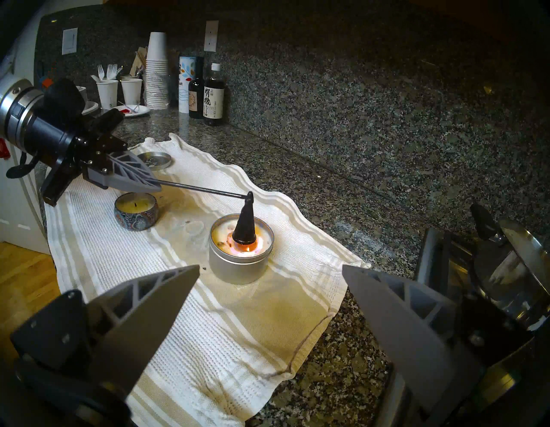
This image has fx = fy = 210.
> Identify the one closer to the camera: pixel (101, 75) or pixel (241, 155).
pixel (241, 155)
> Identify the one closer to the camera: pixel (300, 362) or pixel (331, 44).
pixel (300, 362)
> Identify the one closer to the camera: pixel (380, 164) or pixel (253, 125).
pixel (380, 164)
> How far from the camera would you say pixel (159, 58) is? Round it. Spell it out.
sixty-nine centimetres
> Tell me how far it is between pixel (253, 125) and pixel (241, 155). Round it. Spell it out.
twenty centimetres
